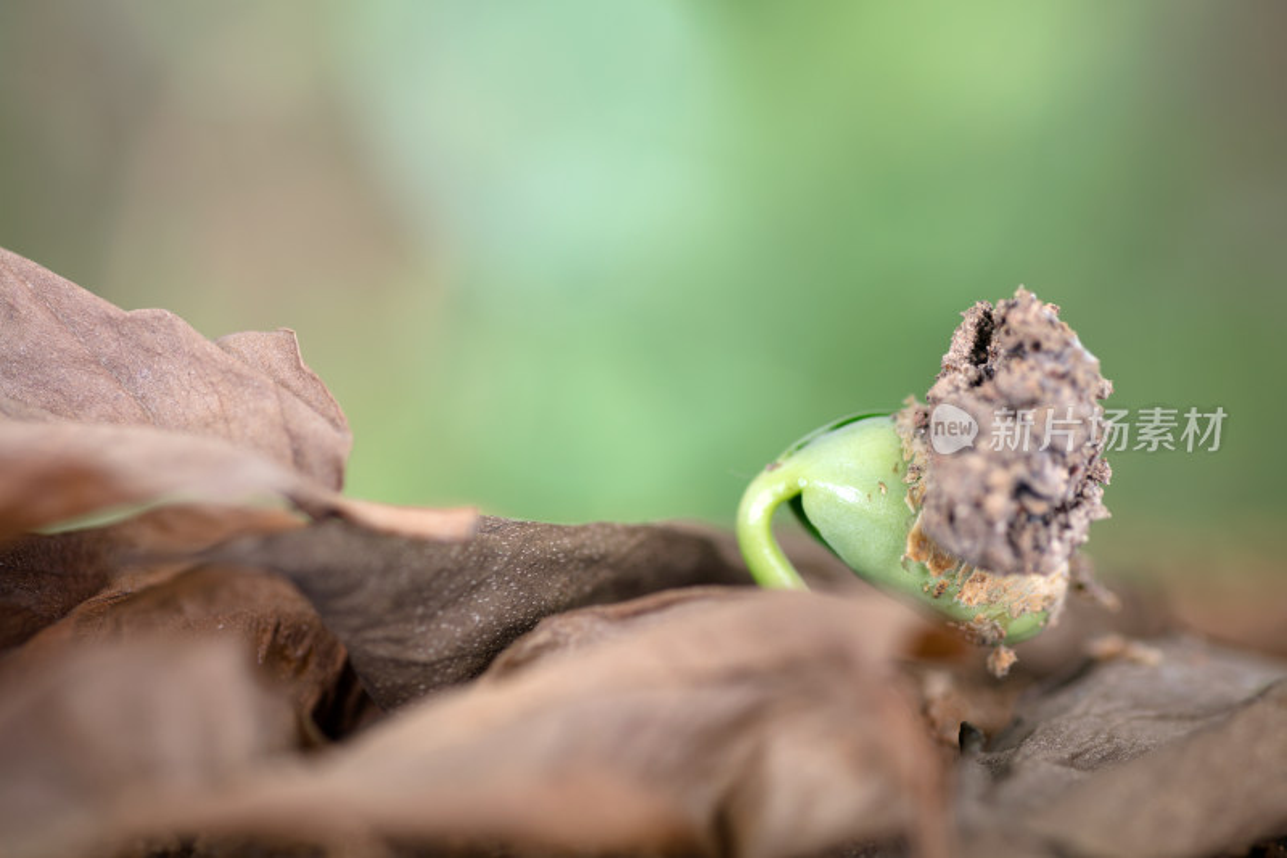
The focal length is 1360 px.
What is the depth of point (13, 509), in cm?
6.4
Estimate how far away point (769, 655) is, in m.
0.07
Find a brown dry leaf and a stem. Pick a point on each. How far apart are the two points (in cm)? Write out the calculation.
Brown dry leaf: pixel (470, 586), depth ≈ 8.2 cm
Stem: pixel (763, 527), depth ≈ 9.1 cm
Difference in the image plane ≈ 1.9 cm
Depth difference = 9.1 - 8.2 = 0.9 cm
Straight-line distance = √(difference in the image plane² + depth difference²) = √(1.9² + 0.9²) = 2.1 cm
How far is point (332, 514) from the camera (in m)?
0.07
